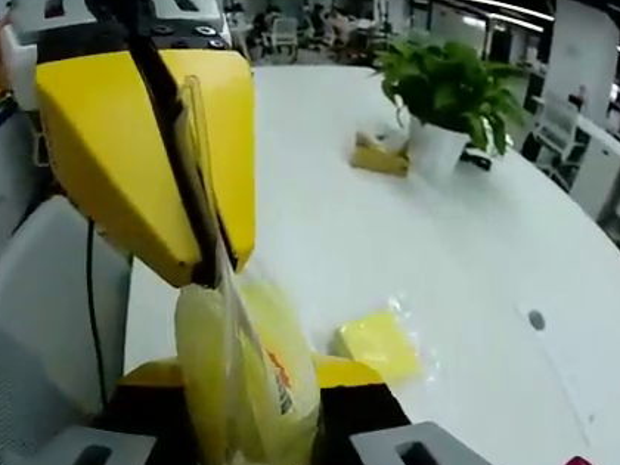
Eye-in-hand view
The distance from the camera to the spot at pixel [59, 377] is 9.4 inches.
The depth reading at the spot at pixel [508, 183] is 29.4 inches.
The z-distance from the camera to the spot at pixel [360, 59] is 193.2 inches.
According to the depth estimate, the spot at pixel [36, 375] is 8.2 inches from the camera.
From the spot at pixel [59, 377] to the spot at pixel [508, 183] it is 40.4 inches.
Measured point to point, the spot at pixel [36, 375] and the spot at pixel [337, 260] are 17.1 inches apart.
